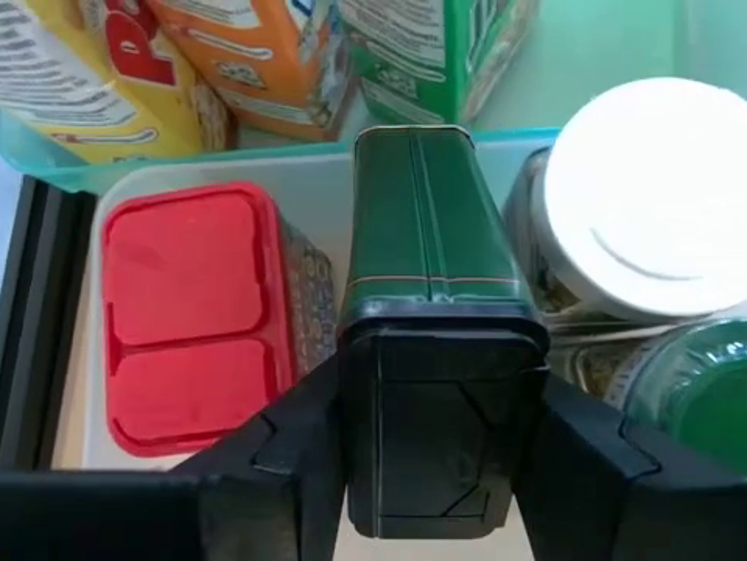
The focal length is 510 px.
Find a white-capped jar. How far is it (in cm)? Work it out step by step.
Location: (654, 212)
Opposite edges: (617, 87), (693, 316)
Size in the image = sqrt((693 - 617)^2 + (316 - 87)^2) = 241 px
Real size: about 4.3 cm
Depth = focal length * real size / size in the image = 510 * 4.3 / 241 = 9.1 cm
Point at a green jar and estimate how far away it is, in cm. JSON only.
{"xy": [743, 384], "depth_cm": 8.3}
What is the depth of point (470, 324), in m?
0.073
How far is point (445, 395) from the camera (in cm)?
7.6
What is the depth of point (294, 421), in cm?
7.1
